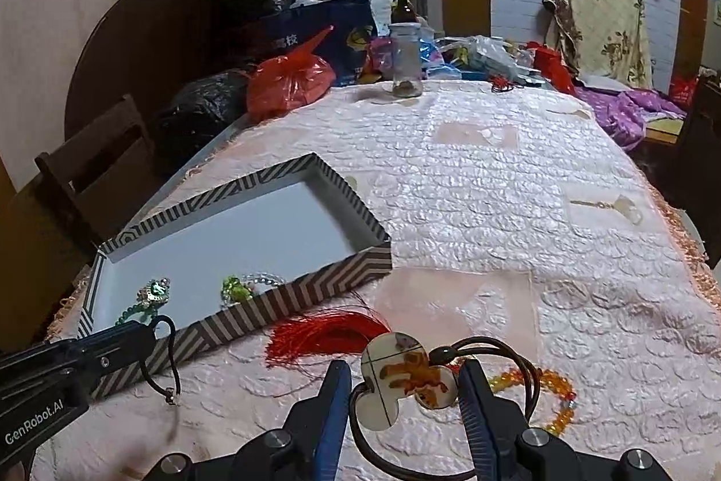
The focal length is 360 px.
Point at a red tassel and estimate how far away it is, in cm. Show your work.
Pixel: (329, 331)
Edge pixels: (267, 346), (386, 323)
Size in pixels = √((386 - 267)² + (346 - 323)²) = 121 px
Actual size ≈ 10.0 cm
Depth = focal length × actual size / size in pixels = 360 × 10.0 / 121 = 29.8 cm
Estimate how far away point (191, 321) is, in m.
0.298
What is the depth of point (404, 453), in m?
0.209
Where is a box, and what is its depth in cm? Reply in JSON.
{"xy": [290, 219], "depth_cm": 39.9}
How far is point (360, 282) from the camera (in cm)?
32.0
